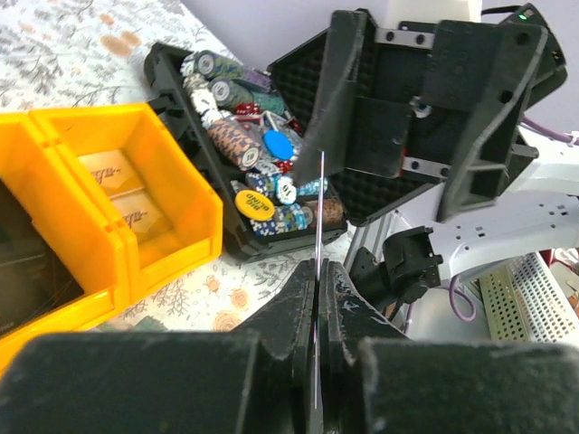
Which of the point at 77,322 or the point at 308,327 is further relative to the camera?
the point at 77,322

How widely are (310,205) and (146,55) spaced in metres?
0.343

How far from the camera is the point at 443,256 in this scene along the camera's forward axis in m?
0.497

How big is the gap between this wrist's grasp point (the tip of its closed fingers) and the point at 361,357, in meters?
0.115

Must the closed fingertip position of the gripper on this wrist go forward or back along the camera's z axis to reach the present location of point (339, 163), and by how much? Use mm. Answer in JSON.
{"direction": "forward", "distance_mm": 109}

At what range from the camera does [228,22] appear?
0.777 metres

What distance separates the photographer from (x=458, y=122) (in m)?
0.242

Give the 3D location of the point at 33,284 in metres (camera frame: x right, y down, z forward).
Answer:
(-0.211, 0.056, 0.341)

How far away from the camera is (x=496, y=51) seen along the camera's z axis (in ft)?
0.692

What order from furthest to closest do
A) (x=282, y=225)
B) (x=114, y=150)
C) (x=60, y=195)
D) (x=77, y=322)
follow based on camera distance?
(x=282, y=225) → (x=114, y=150) → (x=60, y=195) → (x=77, y=322)

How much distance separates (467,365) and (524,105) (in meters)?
0.228

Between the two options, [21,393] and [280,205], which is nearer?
[21,393]

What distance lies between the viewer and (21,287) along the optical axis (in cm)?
33.5

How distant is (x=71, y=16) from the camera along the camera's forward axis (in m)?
0.558

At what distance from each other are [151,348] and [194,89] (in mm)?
546

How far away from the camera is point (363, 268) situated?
2.090 feet

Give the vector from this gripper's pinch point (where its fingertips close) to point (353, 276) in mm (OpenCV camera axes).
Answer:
(91, 74, 466)

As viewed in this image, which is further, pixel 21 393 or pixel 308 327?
pixel 308 327

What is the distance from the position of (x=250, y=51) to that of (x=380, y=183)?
398 millimetres

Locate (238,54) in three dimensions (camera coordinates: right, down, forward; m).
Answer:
(-0.101, -0.330, 0.804)

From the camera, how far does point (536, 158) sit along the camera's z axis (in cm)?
34.0

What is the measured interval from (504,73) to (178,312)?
36.1cm

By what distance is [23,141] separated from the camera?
0.340 meters

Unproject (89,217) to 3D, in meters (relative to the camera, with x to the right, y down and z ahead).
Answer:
(-0.159, 0.000, 0.326)

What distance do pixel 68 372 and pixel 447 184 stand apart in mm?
176

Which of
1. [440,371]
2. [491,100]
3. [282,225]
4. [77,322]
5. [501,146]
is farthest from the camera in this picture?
[282,225]

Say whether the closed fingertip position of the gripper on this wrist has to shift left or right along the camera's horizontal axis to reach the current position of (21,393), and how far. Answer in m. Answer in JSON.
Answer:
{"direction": "left", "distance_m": 0.033}
